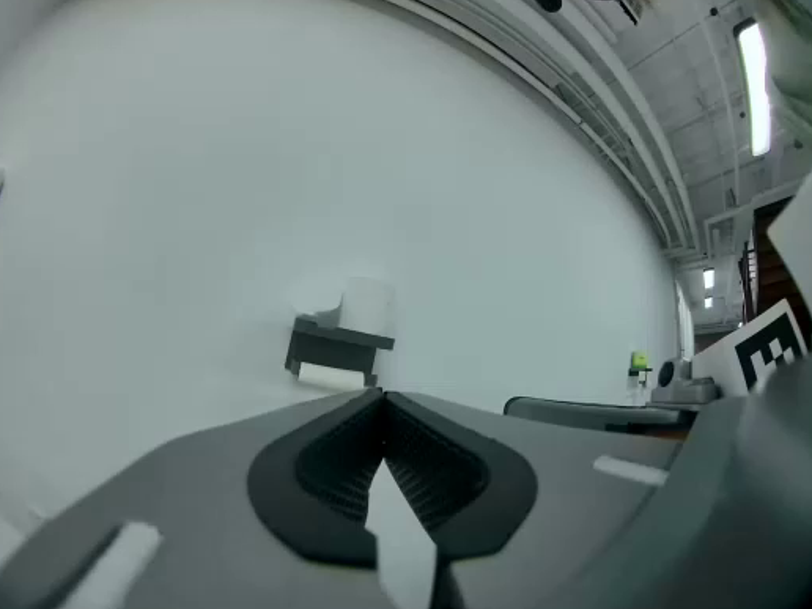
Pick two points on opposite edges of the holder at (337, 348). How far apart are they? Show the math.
Real size ≈ 16.7 cm
Edges: (291, 342), (372, 364)
Size in pixels = sqrt((372 - 291)^2 + (364 - 342)^2) = 84 px
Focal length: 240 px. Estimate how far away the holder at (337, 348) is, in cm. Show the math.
Depth = focal length * real size / size in pixels = 240 * 16.7 / 84 = 47.7 cm
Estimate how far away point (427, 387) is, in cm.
50.7
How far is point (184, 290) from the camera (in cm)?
37.9
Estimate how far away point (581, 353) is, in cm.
74.2
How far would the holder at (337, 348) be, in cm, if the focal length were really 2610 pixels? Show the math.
Depth = focal length * real size / size in pixels = 2610 * 16.7 / 84 = 518.9 cm
